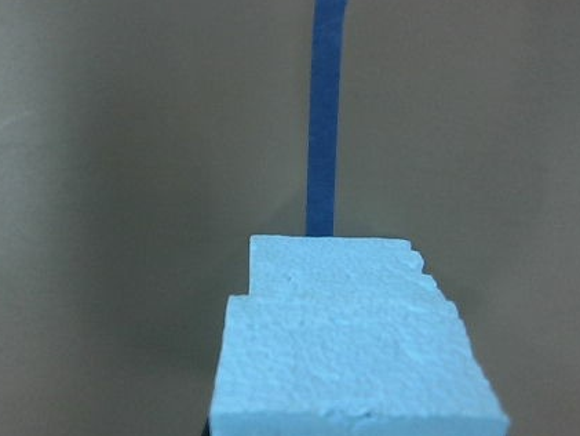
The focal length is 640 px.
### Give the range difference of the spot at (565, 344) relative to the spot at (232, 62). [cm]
3.5

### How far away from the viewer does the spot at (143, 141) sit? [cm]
22.0

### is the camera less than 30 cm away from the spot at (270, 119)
yes

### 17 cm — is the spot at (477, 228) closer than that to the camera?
no

